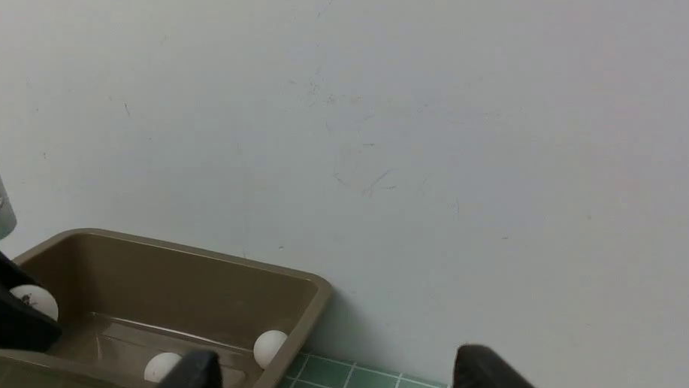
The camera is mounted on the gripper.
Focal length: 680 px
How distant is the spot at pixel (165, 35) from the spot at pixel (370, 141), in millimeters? 217 mm
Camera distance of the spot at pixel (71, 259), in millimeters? 717 mm
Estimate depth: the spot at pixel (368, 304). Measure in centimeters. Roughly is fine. 69 cm
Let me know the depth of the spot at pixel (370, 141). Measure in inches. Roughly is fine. 25 in
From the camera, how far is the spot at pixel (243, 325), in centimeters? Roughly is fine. 71 cm
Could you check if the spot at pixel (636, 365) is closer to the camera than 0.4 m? no
